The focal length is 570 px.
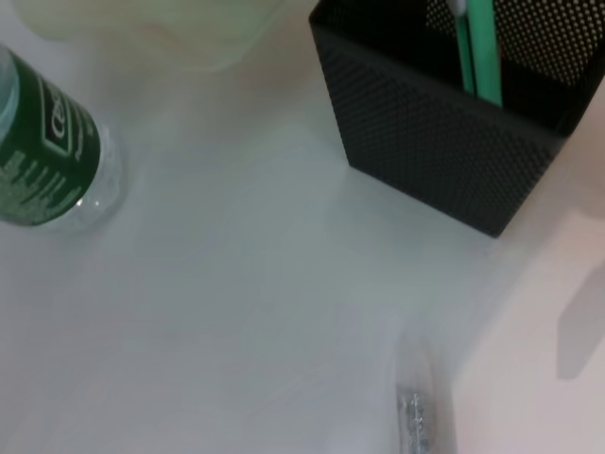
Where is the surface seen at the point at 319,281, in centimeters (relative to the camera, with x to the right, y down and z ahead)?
(0.5, 2.3, 24.5)

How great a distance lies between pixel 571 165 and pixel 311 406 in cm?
14.5

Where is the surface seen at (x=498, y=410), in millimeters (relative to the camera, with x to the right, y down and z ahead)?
(72, 70, 220)

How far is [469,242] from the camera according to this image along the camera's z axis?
238mm

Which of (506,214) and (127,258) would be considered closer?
(506,214)

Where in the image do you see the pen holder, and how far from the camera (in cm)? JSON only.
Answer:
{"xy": [444, 142], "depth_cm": 17.3}

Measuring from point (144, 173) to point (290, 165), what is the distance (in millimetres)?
71

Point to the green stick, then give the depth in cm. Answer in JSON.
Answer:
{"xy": [477, 48], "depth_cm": 18.3}

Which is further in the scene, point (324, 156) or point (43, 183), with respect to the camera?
point (324, 156)

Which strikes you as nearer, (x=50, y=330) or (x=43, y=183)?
(x=43, y=183)

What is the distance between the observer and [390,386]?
229 mm

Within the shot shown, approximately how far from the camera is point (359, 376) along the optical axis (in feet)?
0.762

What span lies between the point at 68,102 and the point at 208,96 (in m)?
0.066

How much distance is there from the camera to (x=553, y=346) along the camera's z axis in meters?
0.223

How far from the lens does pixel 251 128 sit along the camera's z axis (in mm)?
267

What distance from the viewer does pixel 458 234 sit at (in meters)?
0.239

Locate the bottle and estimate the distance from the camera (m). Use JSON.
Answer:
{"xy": [47, 142], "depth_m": 0.211}

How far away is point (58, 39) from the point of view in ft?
0.972

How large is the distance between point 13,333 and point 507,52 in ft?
0.820

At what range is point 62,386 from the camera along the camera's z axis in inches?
9.99
